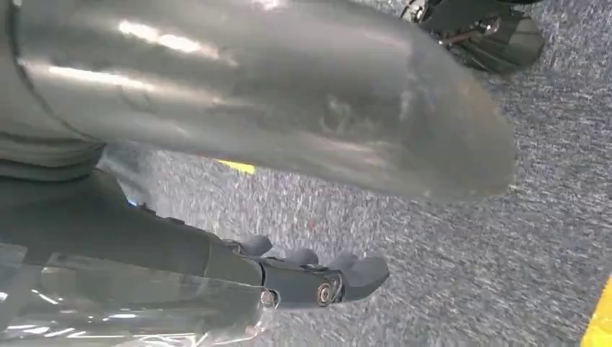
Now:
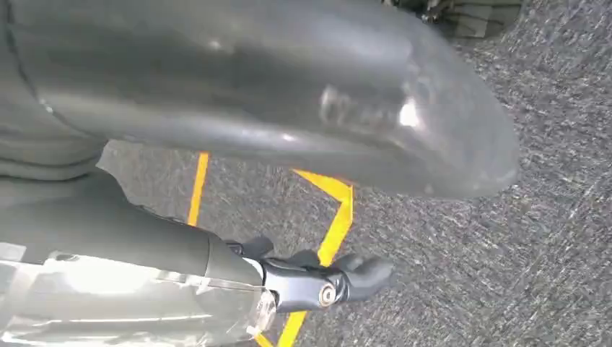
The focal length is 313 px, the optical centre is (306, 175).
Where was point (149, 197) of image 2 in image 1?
[132, 189]
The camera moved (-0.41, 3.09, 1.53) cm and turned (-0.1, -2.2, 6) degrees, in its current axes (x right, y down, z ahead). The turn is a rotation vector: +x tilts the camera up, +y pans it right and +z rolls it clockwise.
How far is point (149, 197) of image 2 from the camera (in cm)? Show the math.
In image 1: (132, 189)
Lens distortion: small
Without the rotation = (132, 189) rotated by (0.1, 2.2, -6) degrees = (150, 205)
Parallax in y = 205 − 197 = 8 px, too small to triangulate
Depth ≈ 119.4 cm
